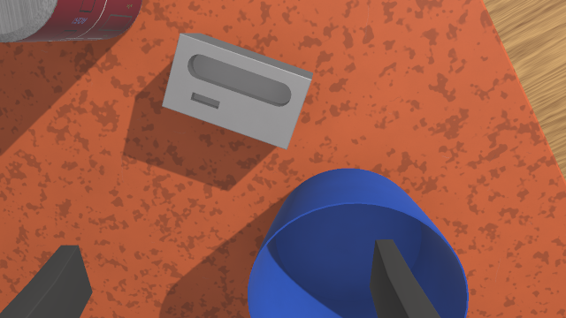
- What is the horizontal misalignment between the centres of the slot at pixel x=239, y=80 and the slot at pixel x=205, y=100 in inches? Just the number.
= 1
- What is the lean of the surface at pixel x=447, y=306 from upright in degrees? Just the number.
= 4
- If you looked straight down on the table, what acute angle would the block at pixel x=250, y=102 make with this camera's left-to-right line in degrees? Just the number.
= 19
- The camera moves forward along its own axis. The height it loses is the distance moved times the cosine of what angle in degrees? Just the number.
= 17
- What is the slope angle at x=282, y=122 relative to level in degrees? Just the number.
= 0
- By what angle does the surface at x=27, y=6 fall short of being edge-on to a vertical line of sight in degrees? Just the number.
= 90
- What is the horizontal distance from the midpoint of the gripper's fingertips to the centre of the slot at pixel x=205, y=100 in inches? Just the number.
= 2
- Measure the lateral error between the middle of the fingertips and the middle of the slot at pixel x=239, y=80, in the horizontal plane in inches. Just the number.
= 2
